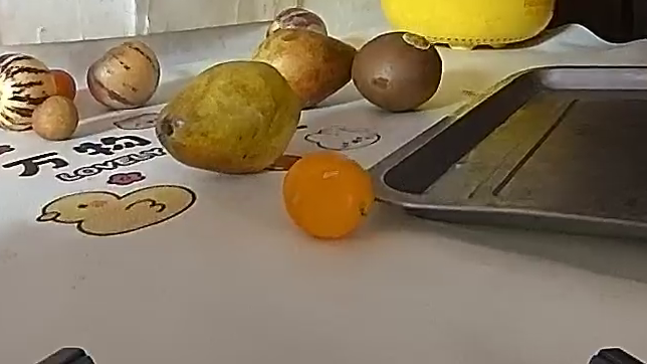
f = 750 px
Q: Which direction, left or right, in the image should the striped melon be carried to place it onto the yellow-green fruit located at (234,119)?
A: Right
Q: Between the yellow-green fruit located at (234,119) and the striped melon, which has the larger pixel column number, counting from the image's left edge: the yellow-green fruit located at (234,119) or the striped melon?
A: The yellow-green fruit
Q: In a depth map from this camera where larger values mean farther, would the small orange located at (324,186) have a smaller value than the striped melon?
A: Yes
